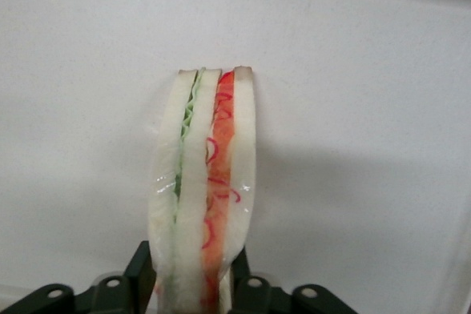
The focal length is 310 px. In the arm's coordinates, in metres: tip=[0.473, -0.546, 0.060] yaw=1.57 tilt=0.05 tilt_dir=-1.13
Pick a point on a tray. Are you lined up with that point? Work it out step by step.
Tray: at (360, 81)
Where the gripper would land: (193, 256)
Gap right in the picture ~ 0.101 m
Gap up in the picture ~ 0.091 m
Picture right, in the arm's axes = (cos(yaw), sin(yaw)) = (cos(1.57), sin(1.57)) = (0.001, 1.000)
Picture up, in the arm's axes = (-sin(yaw), cos(yaw)) = (-1.000, 0.001)
Move = gap right * picture right + gap up * picture up = 0.101 * (0.001, 1.000) + 0.091 * (-1.000, 0.001) = (-0.091, 0.101) m
New position = tip + move = (0.473, -0.546) + (-0.091, 0.101) = (0.382, -0.445) m
Length of the move = sqrt((-0.091)**2 + 0.101**2) = 0.136 m
Lined up (within 0.02 m)? 0.136 >= 0.02, so no
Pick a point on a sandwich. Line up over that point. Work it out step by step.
Sandwich: at (203, 194)
Where the gripper would land: (193, 256)
Gap right in the picture ~ 0.007 m
Gap up in the picture ~ 0.040 m
Picture right, in the arm's axes = (cos(yaw), sin(yaw)) = (cos(1.57), sin(1.57)) = (0.001, 1.000)
Picture up, in the arm's axes = (-sin(yaw), cos(yaw)) = (-1.000, 0.001)
Move = gap right * picture right + gap up * picture up = 0.007 * (0.001, 1.000) + 0.040 * (-1.000, 0.001) = (-0.040, 0.007) m
New position = tip + move = (0.473, -0.546) + (-0.040, 0.007) = (0.433, -0.539) m
Length of the move = sqrt((-0.040)**2 + 0.007**2) = 0.041 m
Already lined up (within 0.02 m)? 0.041 >= 0.02, so no
